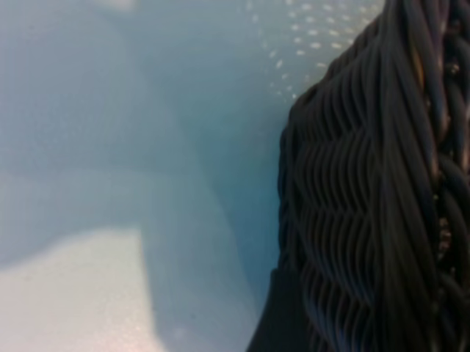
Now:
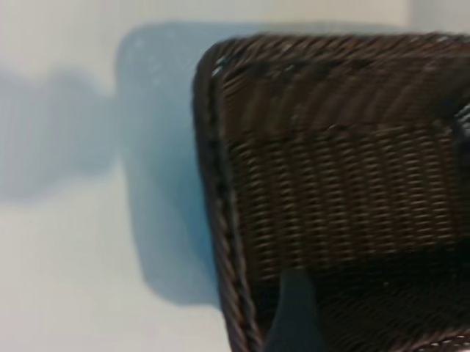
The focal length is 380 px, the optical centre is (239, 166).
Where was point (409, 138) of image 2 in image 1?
out of view
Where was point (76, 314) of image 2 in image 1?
out of view
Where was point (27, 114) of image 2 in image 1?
out of view
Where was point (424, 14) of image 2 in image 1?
out of view
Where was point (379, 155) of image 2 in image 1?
out of view
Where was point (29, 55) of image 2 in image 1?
out of view
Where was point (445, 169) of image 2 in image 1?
out of view
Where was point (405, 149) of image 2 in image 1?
out of view
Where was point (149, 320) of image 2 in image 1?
out of view
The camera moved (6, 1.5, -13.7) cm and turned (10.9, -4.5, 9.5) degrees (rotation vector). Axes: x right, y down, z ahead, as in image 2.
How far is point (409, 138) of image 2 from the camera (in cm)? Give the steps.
Same point in image 1: out of view, so can't triangulate
Depth: about 27.3 cm
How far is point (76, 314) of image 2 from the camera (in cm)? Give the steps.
Same point in image 1: out of view, so can't triangulate
Depth: about 20.4 cm
